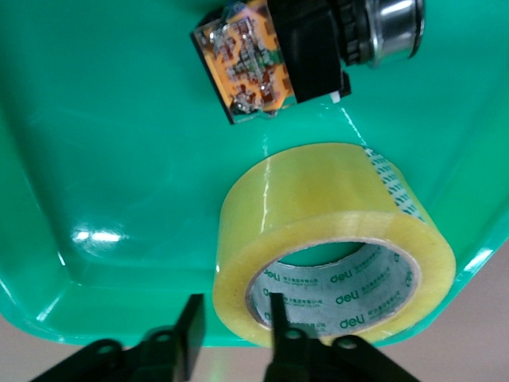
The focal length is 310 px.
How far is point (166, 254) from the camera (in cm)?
19.2
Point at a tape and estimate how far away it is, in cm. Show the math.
Pixel: (334, 239)
Edge pixels: (218, 247), (445, 239)
Size in pixels = sqrt((445 - 218)**2 + (247 - 239)**2) = 227 px
Real size ~ 9.6 cm
Depth = focal length * real size / size in pixels = 310 * 9.6 / 227 = 13.1 cm
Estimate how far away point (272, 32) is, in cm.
9.1
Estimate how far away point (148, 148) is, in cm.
14.4
